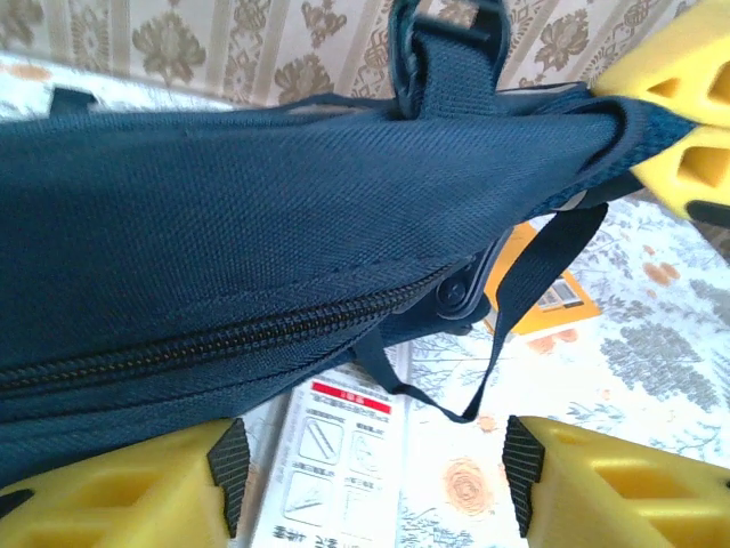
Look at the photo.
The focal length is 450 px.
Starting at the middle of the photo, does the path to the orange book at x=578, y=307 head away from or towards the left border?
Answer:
away from
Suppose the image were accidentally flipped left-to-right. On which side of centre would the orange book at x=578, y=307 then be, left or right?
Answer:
left
